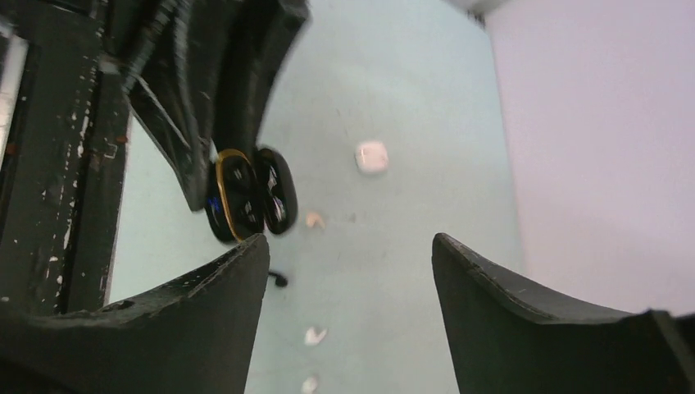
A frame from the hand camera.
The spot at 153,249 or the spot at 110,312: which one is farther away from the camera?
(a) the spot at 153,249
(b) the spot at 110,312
a

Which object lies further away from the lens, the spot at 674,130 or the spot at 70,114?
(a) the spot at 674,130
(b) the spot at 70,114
a

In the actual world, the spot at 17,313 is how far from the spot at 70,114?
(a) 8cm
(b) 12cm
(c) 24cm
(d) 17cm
d

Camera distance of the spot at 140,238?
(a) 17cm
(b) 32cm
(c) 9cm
b

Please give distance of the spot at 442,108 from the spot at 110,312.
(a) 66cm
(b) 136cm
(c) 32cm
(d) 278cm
a

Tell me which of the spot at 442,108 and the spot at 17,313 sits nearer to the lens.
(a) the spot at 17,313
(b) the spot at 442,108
a

